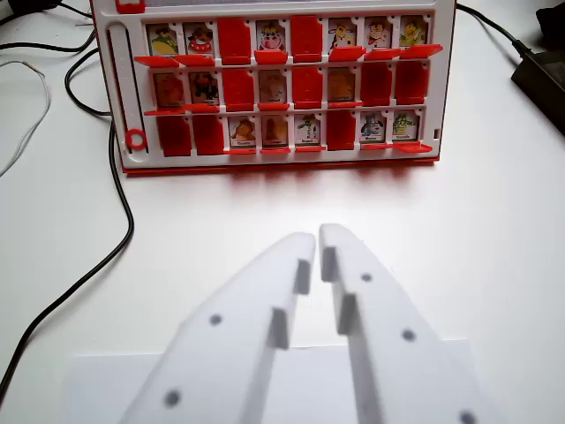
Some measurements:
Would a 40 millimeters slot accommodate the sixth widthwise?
yes
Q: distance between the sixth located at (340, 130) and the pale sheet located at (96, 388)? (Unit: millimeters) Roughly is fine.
~282 millimeters
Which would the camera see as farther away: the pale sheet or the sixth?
the sixth
